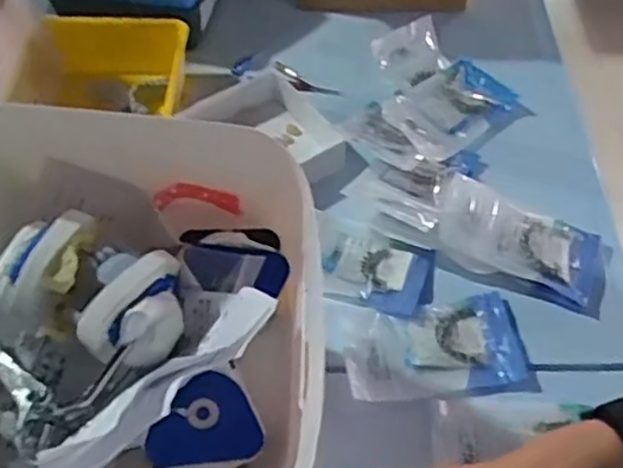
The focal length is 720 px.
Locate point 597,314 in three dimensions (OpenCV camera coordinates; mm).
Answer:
(234, 66, 594)

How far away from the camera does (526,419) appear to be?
545mm

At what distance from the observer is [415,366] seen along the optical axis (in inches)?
22.63

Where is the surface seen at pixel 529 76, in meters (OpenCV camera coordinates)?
(0.228, -0.164, 0.758)

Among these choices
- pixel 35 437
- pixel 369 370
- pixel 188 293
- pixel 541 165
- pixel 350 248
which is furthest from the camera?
pixel 541 165

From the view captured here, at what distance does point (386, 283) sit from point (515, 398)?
5.50 inches

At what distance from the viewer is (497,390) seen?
22.13 inches

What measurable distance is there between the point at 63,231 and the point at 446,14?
1.942ft

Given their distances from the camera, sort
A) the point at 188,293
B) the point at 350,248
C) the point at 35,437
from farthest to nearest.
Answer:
1. the point at 350,248
2. the point at 188,293
3. the point at 35,437

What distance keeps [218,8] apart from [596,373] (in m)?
0.548

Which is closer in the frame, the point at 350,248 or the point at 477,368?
the point at 477,368

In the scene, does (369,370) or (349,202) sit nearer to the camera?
(369,370)

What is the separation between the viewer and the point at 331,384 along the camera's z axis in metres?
0.566

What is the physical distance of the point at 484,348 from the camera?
58.0 cm

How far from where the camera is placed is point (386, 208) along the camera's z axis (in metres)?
0.622

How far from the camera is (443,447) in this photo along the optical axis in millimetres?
562

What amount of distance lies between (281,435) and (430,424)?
18.0 cm

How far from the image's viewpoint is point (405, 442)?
56.1 centimetres

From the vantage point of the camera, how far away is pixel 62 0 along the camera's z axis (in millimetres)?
740

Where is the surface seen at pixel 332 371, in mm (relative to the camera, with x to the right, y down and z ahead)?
(17, 109, 574)

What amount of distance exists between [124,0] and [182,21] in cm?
6.8

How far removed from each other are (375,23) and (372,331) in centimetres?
39.3

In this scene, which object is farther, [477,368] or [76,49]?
[76,49]
